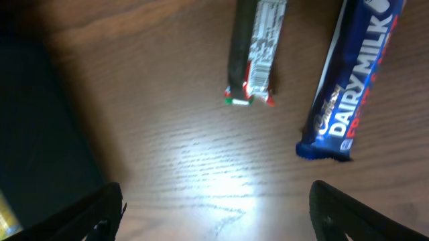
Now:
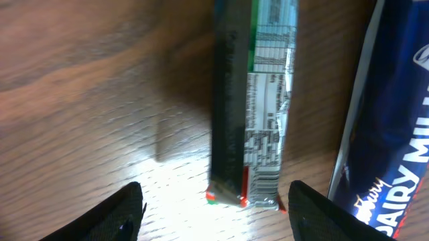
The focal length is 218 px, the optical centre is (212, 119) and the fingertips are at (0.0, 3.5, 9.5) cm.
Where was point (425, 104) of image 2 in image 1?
[368, 30]
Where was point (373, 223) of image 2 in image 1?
[332, 120]
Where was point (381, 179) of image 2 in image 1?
[339, 85]
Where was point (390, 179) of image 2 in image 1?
[344, 85]
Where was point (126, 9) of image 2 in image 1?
out of view
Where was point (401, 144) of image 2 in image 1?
[352, 59]
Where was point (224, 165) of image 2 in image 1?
[237, 59]
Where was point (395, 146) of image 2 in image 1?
[349, 61]
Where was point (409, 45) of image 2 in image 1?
out of view
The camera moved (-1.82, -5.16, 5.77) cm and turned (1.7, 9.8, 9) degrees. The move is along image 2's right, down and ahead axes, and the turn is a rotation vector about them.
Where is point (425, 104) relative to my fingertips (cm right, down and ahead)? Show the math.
Match in image 1: (368, 30)
Lens distortion: small
With the camera's turn undone = (368, 30) rotated by (-1.7, -9.8, -9) degrees = (303, 27)
Parallax in x = 303 - 425 = -122 px
Pixels from centre = 303 - 212 = 91 px
Depth = (focal length · move right - pixels from centre · move ahead) / parallax = (218 · (-1.82) - 91 · 5.77) / (-122) = (-396.76 - 525.07) / (-122) = -921.83 / (-122) = 7.6 cm
Right of the camera = (x - centre x) · depth / focal length = (425 - 212) · 7.6 / 218 = 7.4 cm
Down from the camera = (y - centre y) · depth / focal length = (104 - 119) · 7.6 / 218 = -0.5 cm
From the fingertips = (right, down, depth) - fingertips = (7.4, -0.5, 7.6) - (0.0, 3.5, 9.5) = (7.4, -4.0, -1.9) cm
Between the fingers? no
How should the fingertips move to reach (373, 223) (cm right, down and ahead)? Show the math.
Match in image 1: (332, 120)
Lens distortion: small
With the camera's turn undone = (332, 120) rotated by (-1.7, -9.8, -9) degrees = (287, 112)
Parallax in y = 112 - 223 = -111 px
Pixels from centre = 112 - 119 = -7 px
Depth = (focal length · move down - pixels from centre · move ahead) / parallax = (218 · (-5.16) - (-7) · 5.77) / (-111) = (-1124.88 - (-40.39)) / (-111) = -1084.49 / (-111) = 9.8 cm
Right of the camera = (x - centre x) · depth / focal length = (373 - 212) · 9.8 / 218 = 7.2 cm
Down from the camera = (y - centre y) · depth / focal length = (223 - 119) · 9.8 / 218 = 4.7 cm
From the fingertips = (right, down, depth) - fingertips = (7.2, 4.7, 9.8) - (0.0, 3.5, 9.5) = (7.2, 1.2, 0.3) cm
Between the fingers? no
